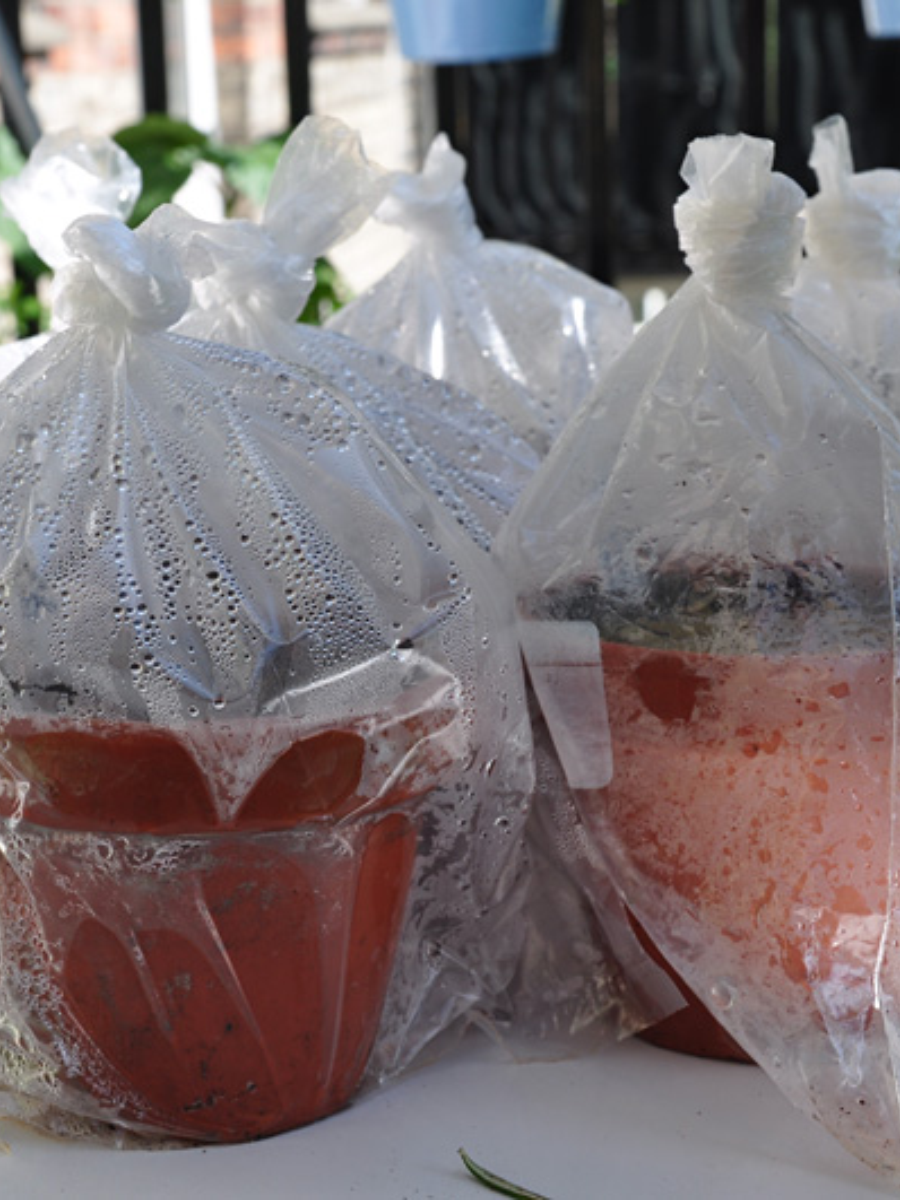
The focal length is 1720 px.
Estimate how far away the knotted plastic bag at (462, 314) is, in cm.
98.8
